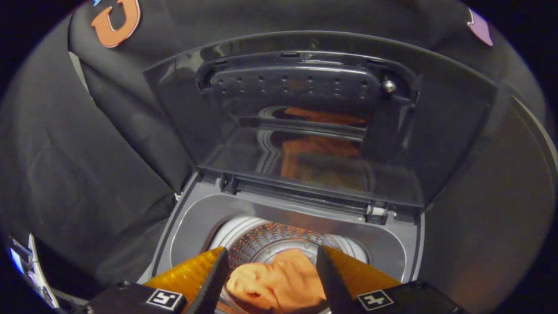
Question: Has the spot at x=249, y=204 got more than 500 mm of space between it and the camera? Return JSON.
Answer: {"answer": false}

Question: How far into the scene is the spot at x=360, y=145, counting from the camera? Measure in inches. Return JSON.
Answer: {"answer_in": 6.6}

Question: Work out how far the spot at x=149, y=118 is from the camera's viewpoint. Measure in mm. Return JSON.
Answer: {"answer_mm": 679}

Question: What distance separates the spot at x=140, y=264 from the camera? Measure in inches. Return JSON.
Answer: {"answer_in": 30.2}

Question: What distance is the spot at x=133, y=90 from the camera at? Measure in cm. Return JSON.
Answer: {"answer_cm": 54.1}

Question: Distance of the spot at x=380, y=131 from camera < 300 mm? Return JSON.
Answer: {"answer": true}

